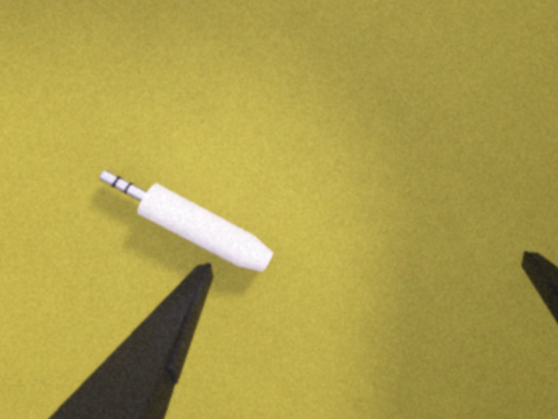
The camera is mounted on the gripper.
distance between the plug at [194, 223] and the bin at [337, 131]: 4.8 centimetres.
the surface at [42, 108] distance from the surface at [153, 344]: 7.4 centimetres.
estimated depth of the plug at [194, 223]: 12.5 centimetres.
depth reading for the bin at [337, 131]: 12.5 centimetres.
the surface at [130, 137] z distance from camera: 13.0 centimetres.
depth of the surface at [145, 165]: 13.2 centimetres.
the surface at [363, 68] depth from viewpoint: 12.0 centimetres.
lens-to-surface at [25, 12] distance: 12.4 centimetres.
